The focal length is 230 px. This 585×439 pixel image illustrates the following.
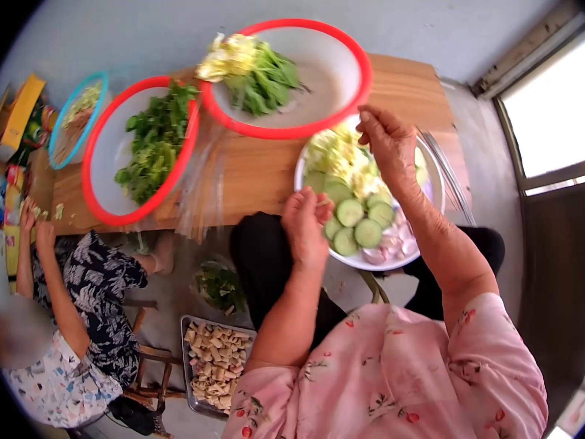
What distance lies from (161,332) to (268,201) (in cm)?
83.0

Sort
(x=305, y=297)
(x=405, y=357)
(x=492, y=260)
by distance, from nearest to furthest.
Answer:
(x=405, y=357) → (x=305, y=297) → (x=492, y=260)

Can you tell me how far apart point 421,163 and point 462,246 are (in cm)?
29.6

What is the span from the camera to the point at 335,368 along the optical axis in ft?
0.82

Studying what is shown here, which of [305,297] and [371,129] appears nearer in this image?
[371,129]

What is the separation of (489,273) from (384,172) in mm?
219

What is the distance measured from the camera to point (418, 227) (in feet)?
0.92

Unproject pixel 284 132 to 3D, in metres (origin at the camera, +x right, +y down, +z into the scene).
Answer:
(-0.017, -0.159, 0.391)

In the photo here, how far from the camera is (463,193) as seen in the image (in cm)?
47.6

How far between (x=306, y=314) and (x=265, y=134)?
315mm

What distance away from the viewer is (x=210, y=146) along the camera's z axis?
0.51m

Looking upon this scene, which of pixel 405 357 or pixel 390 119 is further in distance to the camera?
pixel 390 119

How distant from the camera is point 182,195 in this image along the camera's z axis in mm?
508

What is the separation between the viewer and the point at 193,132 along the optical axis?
40.0 centimetres

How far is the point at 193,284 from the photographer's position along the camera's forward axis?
769 millimetres

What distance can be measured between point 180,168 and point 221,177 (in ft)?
0.41

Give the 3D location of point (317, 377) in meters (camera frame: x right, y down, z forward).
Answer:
(0.029, 0.206, 0.240)

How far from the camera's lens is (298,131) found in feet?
1.28

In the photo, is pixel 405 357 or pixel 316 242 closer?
pixel 405 357

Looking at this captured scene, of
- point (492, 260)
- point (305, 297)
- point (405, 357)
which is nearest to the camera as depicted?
point (405, 357)

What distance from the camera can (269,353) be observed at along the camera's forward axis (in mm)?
301

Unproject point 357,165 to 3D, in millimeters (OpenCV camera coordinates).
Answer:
(144, -121, 475)

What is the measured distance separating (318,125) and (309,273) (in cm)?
26.3
